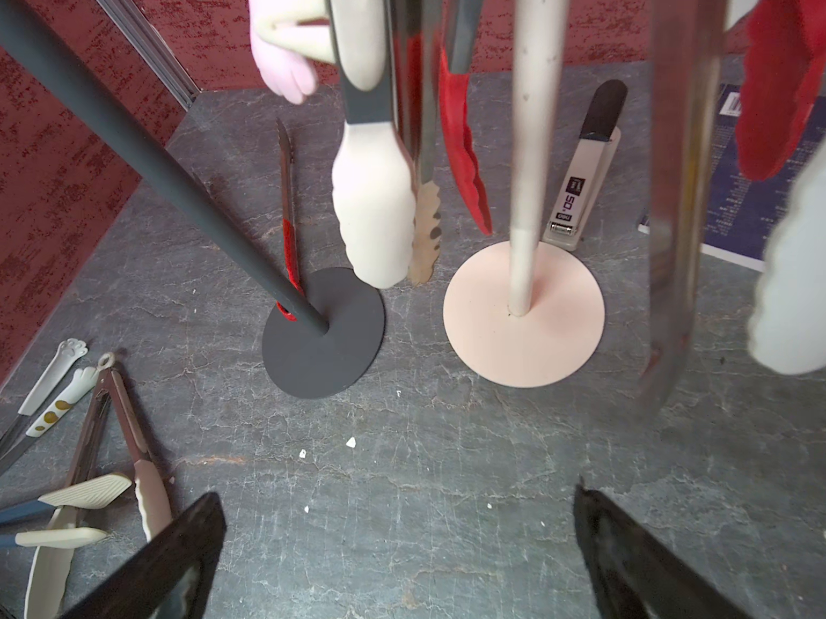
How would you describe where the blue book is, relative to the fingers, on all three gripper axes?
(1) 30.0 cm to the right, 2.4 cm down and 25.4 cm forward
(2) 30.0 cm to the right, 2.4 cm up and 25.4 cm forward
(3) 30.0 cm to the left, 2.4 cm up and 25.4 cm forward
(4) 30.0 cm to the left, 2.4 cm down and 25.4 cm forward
2
